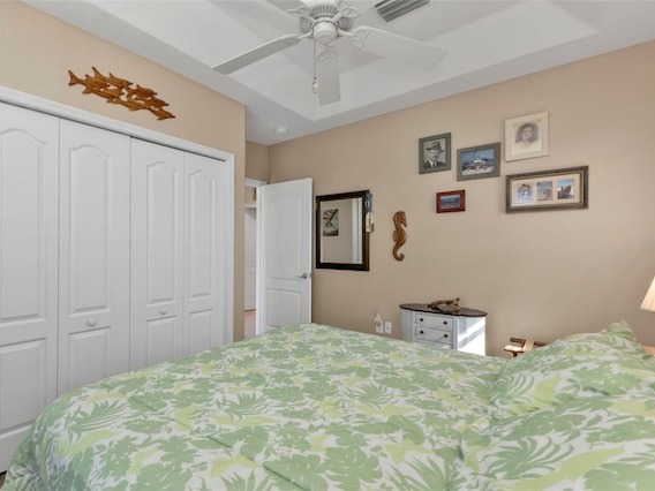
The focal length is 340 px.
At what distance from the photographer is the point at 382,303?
137 inches

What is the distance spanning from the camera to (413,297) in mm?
3264

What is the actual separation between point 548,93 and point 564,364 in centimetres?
236

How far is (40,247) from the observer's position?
6.30 feet

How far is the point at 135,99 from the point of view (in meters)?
2.36

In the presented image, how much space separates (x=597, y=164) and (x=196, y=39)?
2957 mm

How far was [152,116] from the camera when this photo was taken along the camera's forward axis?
247 centimetres

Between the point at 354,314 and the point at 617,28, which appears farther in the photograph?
the point at 354,314

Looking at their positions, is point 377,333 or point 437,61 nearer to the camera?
point 437,61

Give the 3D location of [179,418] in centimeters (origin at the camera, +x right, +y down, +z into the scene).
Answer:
(-44, 52, 100)

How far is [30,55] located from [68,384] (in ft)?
6.37

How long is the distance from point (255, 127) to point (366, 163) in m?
1.30

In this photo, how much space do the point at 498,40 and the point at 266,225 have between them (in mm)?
2908

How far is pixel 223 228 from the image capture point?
3.00 metres

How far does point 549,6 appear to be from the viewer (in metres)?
2.34

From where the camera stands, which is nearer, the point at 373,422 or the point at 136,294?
the point at 373,422

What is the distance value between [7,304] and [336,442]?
1998 mm

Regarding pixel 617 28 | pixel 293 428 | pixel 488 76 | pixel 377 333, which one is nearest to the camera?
pixel 293 428

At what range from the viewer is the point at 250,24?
8.41ft

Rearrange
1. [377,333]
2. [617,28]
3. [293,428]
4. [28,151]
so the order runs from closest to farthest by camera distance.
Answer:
1. [293,428]
2. [28,151]
3. [617,28]
4. [377,333]

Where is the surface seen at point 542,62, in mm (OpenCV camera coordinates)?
(1567, -1336, 2579)

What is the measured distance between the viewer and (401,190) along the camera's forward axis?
3370 millimetres

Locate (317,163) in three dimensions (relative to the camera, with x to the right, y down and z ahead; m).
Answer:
(-0.12, -0.96, 3.98)
